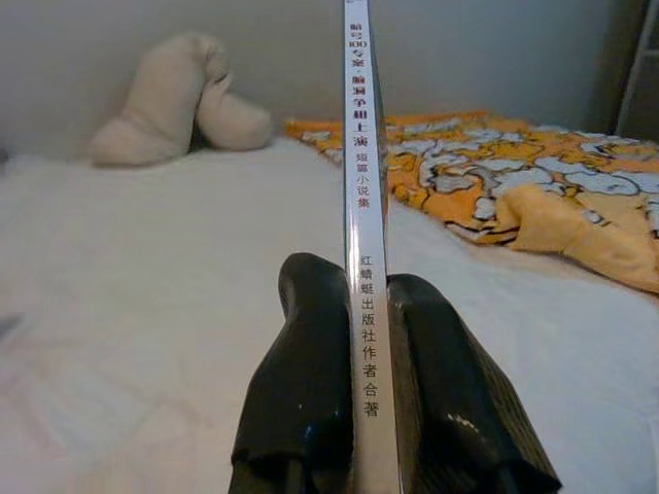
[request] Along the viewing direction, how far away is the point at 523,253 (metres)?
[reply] The point at 523,253 sits about 0.570 m away.
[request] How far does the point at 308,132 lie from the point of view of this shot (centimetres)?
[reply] It's roughly 128.6 cm from the lens.
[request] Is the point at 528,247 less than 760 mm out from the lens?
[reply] Yes
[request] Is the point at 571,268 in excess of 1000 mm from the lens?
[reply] No
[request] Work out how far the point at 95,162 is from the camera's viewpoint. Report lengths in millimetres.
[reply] 1063 mm or so.
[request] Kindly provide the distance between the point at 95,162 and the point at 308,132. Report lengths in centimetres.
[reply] roughly 59.1 cm
